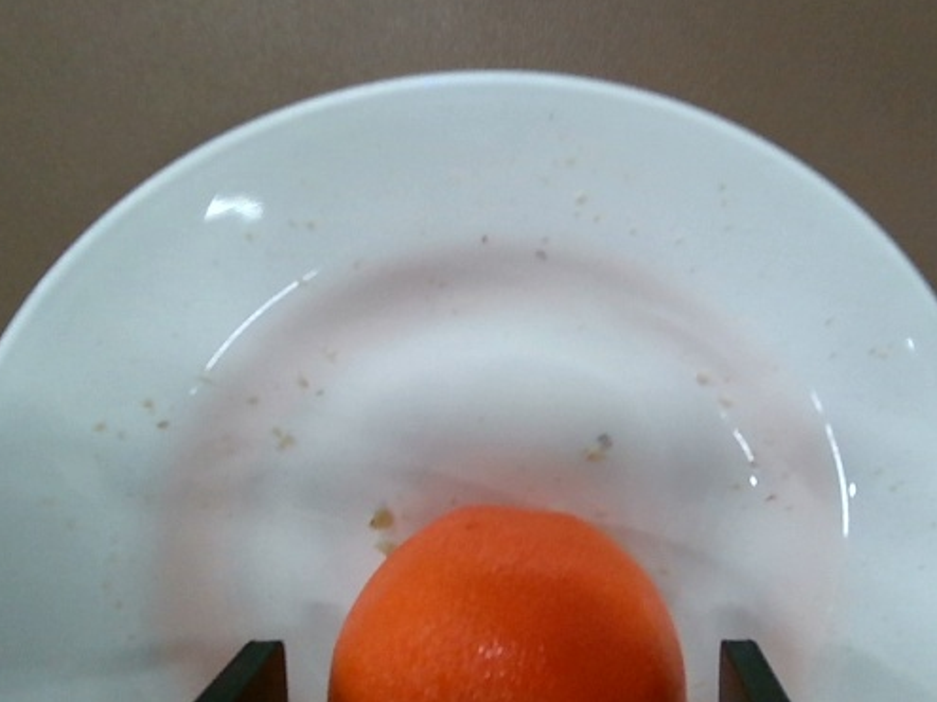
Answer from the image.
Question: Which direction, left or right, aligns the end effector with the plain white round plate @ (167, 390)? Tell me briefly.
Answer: That's left.

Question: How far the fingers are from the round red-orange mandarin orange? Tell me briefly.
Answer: Something like 42 mm.

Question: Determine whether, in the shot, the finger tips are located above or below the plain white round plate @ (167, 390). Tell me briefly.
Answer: The finger tips appear below the plain white round plate @ (167, 390) in the shot.

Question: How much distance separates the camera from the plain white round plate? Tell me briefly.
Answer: Its depth is about 155 mm.

